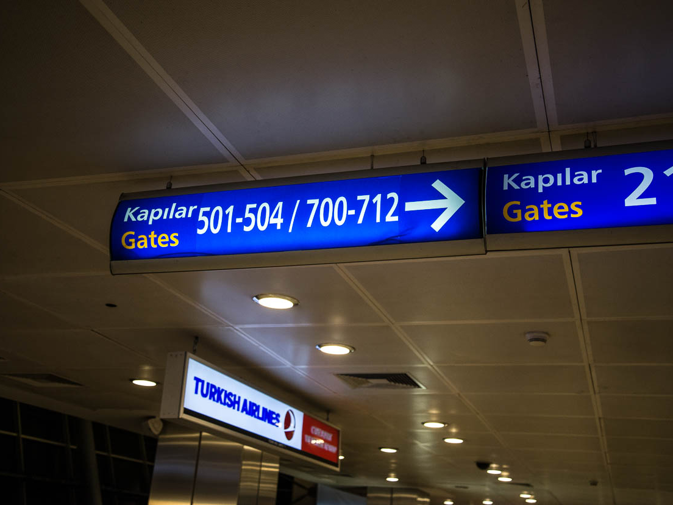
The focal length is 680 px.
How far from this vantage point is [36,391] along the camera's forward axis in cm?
744

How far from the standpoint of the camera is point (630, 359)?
476cm

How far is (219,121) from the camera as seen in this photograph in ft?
8.66

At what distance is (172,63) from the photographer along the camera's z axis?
2320 millimetres

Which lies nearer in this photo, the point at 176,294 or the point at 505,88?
the point at 505,88

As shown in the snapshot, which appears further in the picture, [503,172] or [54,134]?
[54,134]

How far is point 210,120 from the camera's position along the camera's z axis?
2639mm

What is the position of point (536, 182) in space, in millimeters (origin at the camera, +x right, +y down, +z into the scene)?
(627, -219, 2132)

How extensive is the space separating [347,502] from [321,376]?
10701 millimetres

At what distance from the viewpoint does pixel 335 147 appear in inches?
110

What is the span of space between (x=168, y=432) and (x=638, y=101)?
704cm

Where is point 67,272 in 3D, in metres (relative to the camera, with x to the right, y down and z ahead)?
(-1.60, 0.12, 4.01)

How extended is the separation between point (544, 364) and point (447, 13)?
3641mm

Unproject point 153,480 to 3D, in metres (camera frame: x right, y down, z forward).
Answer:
(-2.15, 2.67, 7.92)

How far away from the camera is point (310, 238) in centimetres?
232

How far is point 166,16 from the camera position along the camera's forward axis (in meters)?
2.11

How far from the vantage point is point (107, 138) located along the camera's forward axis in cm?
277

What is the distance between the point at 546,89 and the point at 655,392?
404 centimetres

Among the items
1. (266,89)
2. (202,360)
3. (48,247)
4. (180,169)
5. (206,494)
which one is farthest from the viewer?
(206,494)

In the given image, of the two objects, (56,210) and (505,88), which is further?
(56,210)

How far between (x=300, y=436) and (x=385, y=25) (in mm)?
4657

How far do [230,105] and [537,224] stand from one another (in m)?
1.21

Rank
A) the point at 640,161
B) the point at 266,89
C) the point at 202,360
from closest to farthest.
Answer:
the point at 640,161 < the point at 266,89 < the point at 202,360
